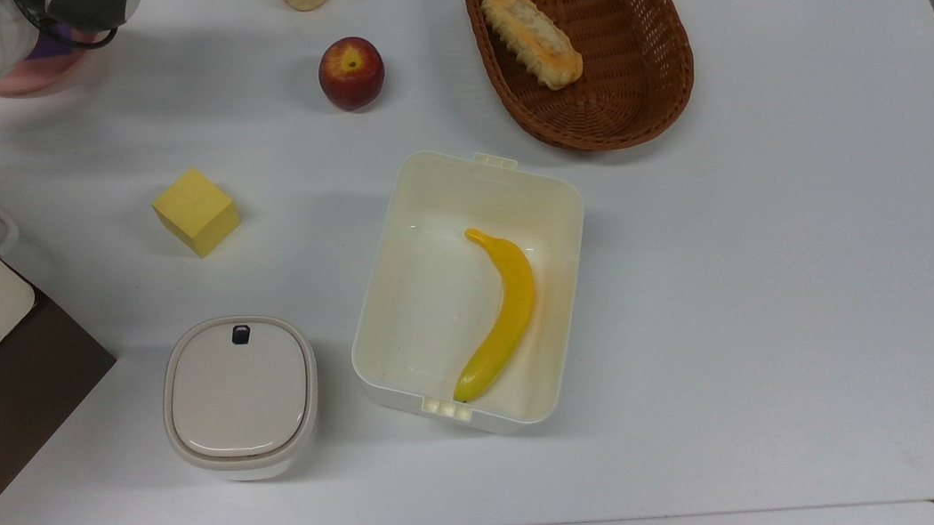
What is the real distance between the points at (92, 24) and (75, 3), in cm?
2.8
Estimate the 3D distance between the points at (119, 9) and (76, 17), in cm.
3.7
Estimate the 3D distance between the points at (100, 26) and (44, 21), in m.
0.19
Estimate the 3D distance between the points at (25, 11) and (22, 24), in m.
0.02
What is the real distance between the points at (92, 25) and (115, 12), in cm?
2.4
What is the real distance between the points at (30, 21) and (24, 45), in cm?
2.5
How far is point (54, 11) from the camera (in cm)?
67.3
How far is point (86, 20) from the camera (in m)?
0.67
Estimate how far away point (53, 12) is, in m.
0.67
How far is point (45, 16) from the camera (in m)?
0.85
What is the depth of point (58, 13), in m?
0.68
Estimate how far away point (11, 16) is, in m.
0.69
